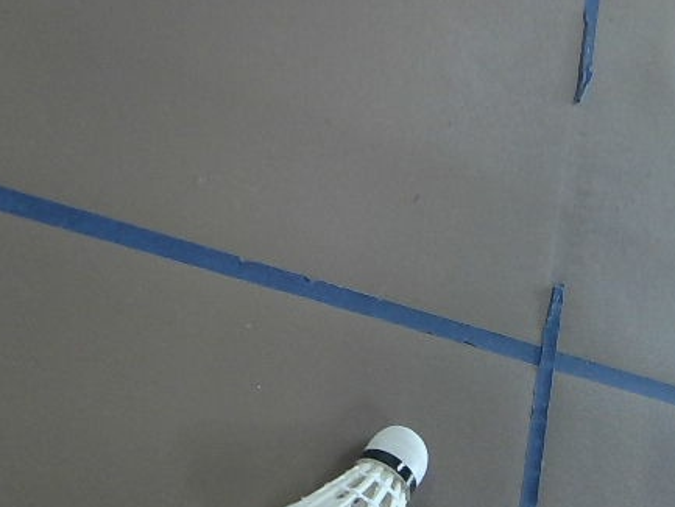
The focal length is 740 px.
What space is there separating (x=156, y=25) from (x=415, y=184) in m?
0.14

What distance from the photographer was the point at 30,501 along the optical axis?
27.0 centimetres

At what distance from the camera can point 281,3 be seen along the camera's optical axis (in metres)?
0.35

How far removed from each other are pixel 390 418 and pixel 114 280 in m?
0.14

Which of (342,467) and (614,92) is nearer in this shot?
(342,467)

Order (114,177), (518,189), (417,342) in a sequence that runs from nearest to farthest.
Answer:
(114,177) < (417,342) < (518,189)

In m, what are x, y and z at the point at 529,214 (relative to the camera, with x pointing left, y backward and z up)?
(-0.101, -0.389, 0.020)

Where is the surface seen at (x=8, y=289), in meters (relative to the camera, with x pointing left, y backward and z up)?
(0.127, -0.281, -0.014)

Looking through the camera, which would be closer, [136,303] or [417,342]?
[136,303]

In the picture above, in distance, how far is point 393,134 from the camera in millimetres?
364

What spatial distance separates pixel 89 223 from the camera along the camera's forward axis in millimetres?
298

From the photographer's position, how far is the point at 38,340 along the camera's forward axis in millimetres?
282

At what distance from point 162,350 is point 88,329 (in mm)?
31

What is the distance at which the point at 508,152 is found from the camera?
0.39 metres

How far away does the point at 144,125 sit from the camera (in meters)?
0.32

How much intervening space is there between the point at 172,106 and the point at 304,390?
0.450 feet

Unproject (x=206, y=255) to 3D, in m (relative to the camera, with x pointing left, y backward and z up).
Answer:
(0.056, -0.315, -0.001)

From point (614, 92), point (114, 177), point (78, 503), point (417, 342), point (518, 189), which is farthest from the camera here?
point (614, 92)

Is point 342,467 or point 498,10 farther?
point 498,10

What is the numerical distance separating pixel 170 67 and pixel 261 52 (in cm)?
4.4

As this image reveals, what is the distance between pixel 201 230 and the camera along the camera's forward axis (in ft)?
1.04

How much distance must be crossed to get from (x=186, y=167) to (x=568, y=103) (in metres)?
0.22

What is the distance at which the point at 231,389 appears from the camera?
308mm
